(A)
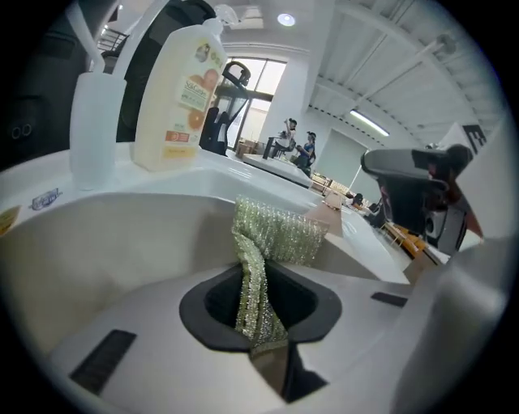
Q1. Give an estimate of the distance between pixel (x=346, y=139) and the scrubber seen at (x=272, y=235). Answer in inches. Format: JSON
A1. {"answer_in": 200.1}

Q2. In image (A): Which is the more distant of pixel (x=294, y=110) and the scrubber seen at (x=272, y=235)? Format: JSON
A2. {"answer": "pixel (x=294, y=110)"}

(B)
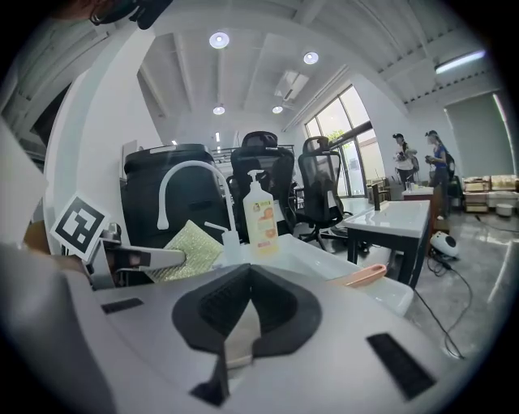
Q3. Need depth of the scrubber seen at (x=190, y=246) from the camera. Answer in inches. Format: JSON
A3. {"answer_in": 7.7}

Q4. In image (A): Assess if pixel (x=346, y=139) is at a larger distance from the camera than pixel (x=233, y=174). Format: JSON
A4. {"answer": true}

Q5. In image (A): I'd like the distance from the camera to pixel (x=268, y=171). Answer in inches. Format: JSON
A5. {"answer_in": 24.4}

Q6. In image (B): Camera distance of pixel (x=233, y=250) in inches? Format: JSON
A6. {"answer_in": 15.3}

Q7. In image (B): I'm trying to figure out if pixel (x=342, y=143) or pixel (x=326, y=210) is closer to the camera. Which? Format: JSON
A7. {"answer": "pixel (x=326, y=210)"}

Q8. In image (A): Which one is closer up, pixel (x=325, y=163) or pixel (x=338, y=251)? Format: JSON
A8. {"answer": "pixel (x=338, y=251)"}

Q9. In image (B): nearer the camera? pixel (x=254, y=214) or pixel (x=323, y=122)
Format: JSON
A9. {"answer": "pixel (x=254, y=214)"}

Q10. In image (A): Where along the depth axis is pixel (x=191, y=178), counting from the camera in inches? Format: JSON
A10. {"answer_in": 7.8}

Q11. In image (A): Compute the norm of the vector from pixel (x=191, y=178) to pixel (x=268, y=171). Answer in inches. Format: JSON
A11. {"answer_in": 18.5}

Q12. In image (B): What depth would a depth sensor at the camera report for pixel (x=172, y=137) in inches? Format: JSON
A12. {"answer_in": 156.0}

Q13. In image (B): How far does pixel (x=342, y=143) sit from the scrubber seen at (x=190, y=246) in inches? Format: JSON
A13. {"answer_in": 224.5}

